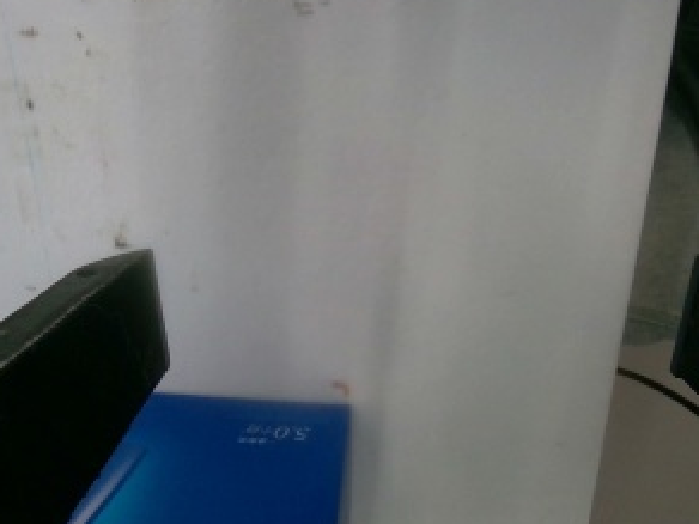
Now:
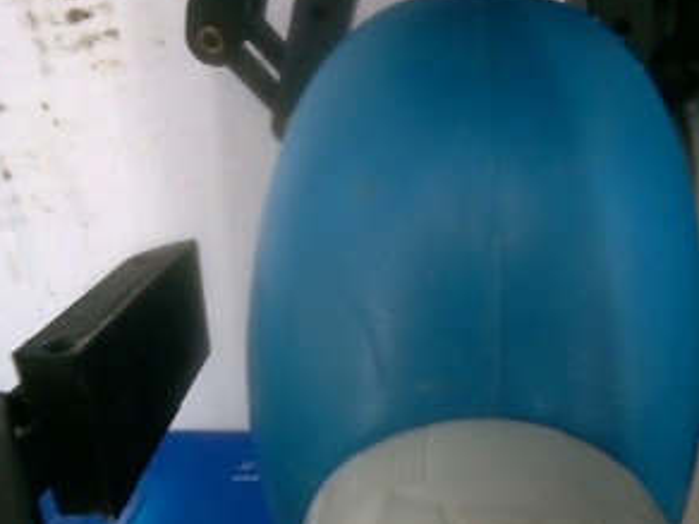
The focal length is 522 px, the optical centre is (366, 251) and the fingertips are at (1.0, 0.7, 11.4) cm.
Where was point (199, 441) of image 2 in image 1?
[191, 403]
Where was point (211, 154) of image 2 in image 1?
[246, 99]
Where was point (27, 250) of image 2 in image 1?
[41, 187]
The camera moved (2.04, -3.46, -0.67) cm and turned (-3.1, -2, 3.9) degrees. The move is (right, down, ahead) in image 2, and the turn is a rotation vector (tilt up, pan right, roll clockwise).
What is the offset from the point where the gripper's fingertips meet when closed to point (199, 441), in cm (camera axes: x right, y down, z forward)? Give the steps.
Same point in image 1: (191, 403)
Lens distortion: small
Without the rotation = (191, 403) rotated by (3.1, 2, -3.9) degrees = (223, 382)
Disparity in y = 382 - 441 = -59 px
Pixels from centre = 382 - 251 = 131 px
Depth = (focal length * move down - pixels from centre * move ahead) / disparity = (522 * (-3.46) - 131 * (-0.67)) / (-59) = (-1806.12 - (-87.77)) / (-59) = -1718.35 / (-59) = 29.1 cm
Right of the camera = (x - centre x) * depth / focal length = (199 - 366) * 29.1 / 522 = -9.3 cm
Down from the camera = (y - centre y) * depth / focal length = (441 - 251) * 29.1 / 522 = 10.6 cm
Offset = (right, down, depth) - fingertips = (-9.3, 10.6, 29.1) - (1.0, 0.7, 11.4) = (-10.3, 9.9, 17.7) cm
If I closed now, would that point be between the fingertips? no
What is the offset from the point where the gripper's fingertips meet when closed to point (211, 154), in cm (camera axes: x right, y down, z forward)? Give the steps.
Same point in image 1: (246, 99)
Lens distortion: small
Without the rotation = (246, 99) rotated by (3.1, 2, -3.9) degrees = (252, 77)
Disparity in y = 77 - 154 = -77 px
Pixels from centre = 77 - 251 = -174 px
Depth = (focal length * move down - pixels from centre * move ahead) / disparity = (522 * (-3.46) - (-174) * (-0.67)) / (-77) = (-1806.12 - 116.58) / (-77) = -1922.7 / (-77) = 25.0 cm
Right of the camera = (x - centre x) * depth / focal length = (211 - 366) * 25.0 / 522 = -7.4 cm
Down from the camera = (y - centre y) * depth / focal length = (154 - 251) * 25.0 / 522 = -4.6 cm
Offset = (right, down, depth) - fingertips = (-7.4, -4.6, 25.0) - (1.0, 0.7, 11.4) = (-8.4, -5.3, 13.6) cm
If I closed now, would that point be between the fingertips? no
